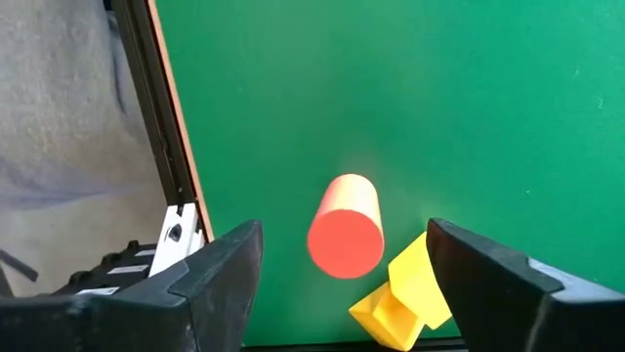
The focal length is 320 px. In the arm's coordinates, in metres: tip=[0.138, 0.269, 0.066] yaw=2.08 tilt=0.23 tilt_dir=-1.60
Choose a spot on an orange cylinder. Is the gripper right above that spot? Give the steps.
Orange cylinder: pixel (344, 236)
Where the gripper would land: (354, 217)
Error right in the picture ≈ -0.003 m
Error up in the picture ≈ -0.007 m
Picture right, in the arm's axes = (cos(yaw), sin(yaw)) = (cos(2.08), sin(2.08)) = (-0.487, 0.873)
Picture up, in the arm's axes = (-sin(yaw), cos(yaw)) = (-0.873, -0.487)
Move = error right × picture right + error up × picture up = -0.003 × (-0.487, 0.873) + (-0.007) × (-0.873, -0.487) = (0.008, 0.001) m
New position = tip + move = (0.138, 0.269) + (0.008, 0.001) = (0.146, 0.270) m
Length of the move = √(0.008² + 0.001²) = 0.008 m
Lined up (within 0.02 m)? 0.008 < 0.02, so yes
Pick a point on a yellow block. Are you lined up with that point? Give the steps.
Yellow block: pixel (402, 291)
Where the gripper would land: (354, 217)
Error right in the picture ≈ 0.022 m
Error up in the picture ≈ -0.048 m
Picture right, in the arm's axes = (cos(yaw), sin(yaw)) = (cos(2.08), sin(2.08)) = (-0.487, 0.873)
Picture up, in the arm's axes = (-sin(yaw), cos(yaw)) = (-0.873, -0.487)
Move = error right × picture right + error up × picture up = 0.022 × (-0.487, 0.873) + (-0.048) × (-0.873, -0.487) = (0.031, 0.043) m
New position = tip + move = (0.138, 0.269) + (0.031, 0.043) = (0.169, 0.312) m
Length of the move = √(0.031² + 0.043²) = 0.053 m
Lined up (within 0.02 m)? 0.053 ≥ 0.02, so no
